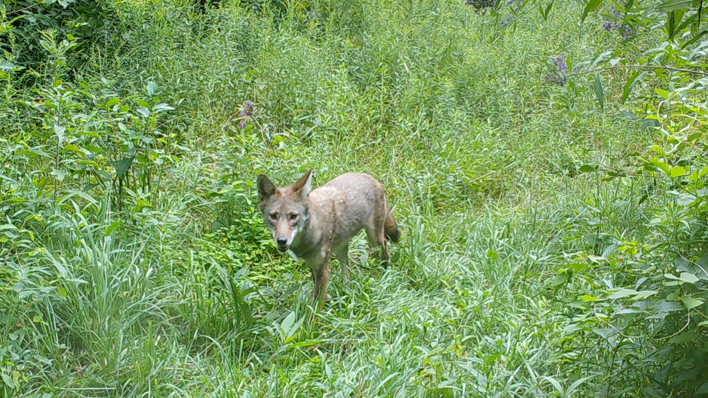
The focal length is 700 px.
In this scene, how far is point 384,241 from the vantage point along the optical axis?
21.9ft

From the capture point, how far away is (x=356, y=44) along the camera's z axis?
34.0 ft

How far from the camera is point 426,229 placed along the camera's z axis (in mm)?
6939

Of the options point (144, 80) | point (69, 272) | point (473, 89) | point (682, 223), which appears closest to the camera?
point (682, 223)

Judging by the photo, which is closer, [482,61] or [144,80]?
[144,80]

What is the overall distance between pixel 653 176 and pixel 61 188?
475 centimetres

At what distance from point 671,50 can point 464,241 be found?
297 centimetres

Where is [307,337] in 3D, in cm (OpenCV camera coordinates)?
(-34, 102, 511)

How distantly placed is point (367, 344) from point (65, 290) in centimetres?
207

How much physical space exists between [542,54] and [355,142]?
3703mm

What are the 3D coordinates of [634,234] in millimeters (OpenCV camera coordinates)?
(2350, 301, 5858)

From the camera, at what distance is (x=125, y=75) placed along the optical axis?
790 cm

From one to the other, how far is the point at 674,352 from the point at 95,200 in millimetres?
4364

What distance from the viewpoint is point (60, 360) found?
4563 mm

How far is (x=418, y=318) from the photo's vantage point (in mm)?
5158

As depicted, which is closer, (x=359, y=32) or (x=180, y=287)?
(x=180, y=287)

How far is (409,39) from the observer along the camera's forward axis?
413 inches

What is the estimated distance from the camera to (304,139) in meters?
8.25

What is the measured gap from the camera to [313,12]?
10.8m

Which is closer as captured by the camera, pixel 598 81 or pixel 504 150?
pixel 598 81

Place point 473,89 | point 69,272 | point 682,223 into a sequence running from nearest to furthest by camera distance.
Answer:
1. point 682,223
2. point 69,272
3. point 473,89

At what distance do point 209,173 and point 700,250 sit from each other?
460 cm

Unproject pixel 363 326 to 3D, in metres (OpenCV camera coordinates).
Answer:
(0.07, 0.96, 5.25)
